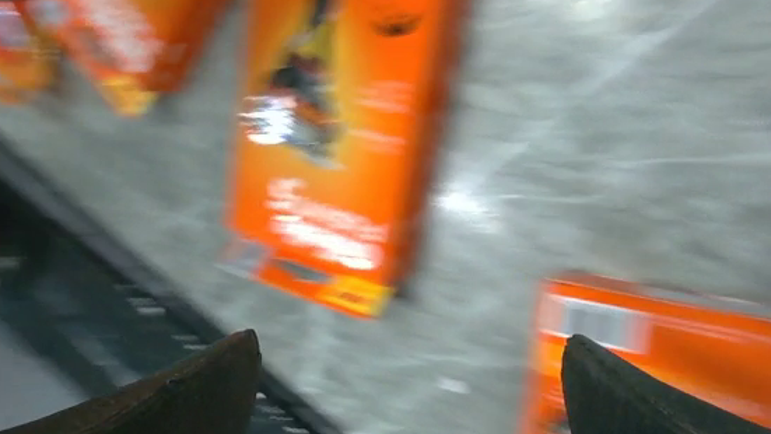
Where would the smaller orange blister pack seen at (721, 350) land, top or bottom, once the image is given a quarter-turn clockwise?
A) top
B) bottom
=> B) bottom
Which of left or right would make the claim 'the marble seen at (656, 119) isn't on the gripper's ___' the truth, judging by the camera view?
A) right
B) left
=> B) left
